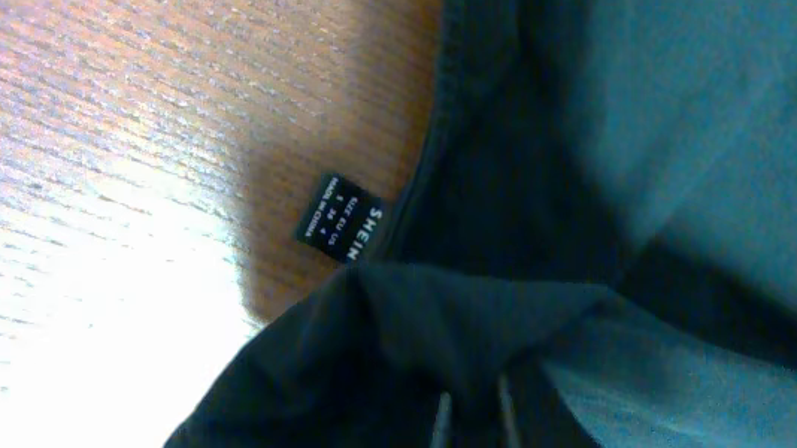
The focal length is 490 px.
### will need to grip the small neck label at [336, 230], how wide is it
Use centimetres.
The small neck label at [336, 230] has a width of 1.9 cm.

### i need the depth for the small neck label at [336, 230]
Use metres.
Looking through the camera, the small neck label at [336, 230] is about 0.134 m away.

